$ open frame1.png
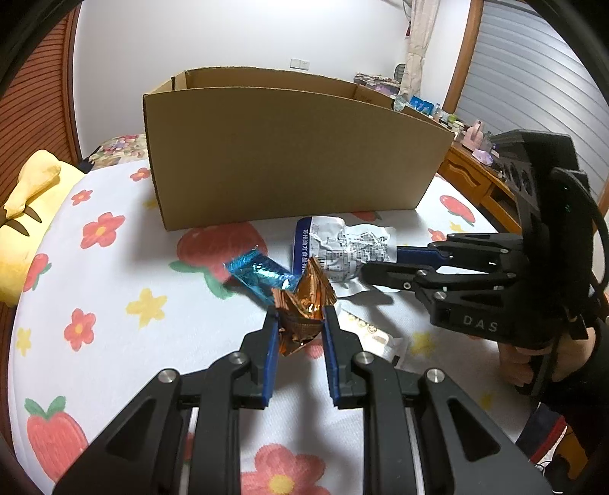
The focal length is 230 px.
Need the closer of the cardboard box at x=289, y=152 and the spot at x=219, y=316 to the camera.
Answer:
the spot at x=219, y=316
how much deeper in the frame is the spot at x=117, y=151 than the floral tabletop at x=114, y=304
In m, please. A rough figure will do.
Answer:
about 0.62 meters
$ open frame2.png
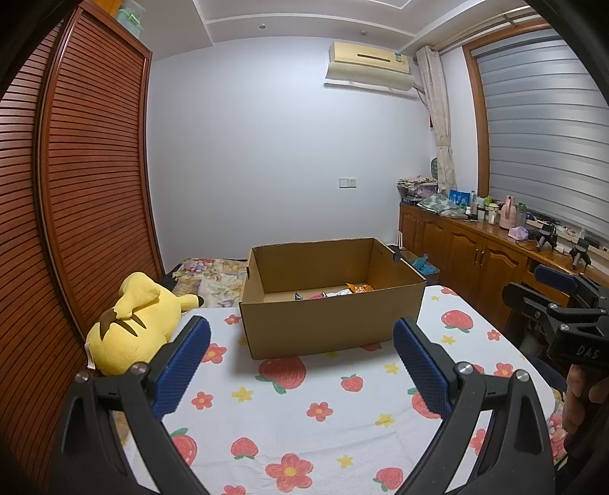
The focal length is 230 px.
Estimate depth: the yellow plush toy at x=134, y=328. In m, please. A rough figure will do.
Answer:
about 0.50 meters
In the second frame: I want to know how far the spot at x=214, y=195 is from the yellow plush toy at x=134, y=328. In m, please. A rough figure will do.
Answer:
about 1.73 meters
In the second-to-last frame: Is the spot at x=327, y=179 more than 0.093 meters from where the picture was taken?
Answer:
yes
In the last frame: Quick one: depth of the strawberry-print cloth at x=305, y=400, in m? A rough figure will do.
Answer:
about 0.29 meters
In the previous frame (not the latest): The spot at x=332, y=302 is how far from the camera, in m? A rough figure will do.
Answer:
about 0.12 meters
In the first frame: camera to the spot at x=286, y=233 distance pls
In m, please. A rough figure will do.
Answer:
about 0.21 meters
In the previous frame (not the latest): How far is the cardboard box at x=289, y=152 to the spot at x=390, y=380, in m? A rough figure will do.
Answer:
about 0.16 meters
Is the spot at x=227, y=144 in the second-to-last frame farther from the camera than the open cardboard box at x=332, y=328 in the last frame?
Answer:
no
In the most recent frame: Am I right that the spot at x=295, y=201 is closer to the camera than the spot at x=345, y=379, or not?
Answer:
no
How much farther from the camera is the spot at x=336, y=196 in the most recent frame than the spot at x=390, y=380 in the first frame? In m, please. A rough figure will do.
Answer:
2.14 meters
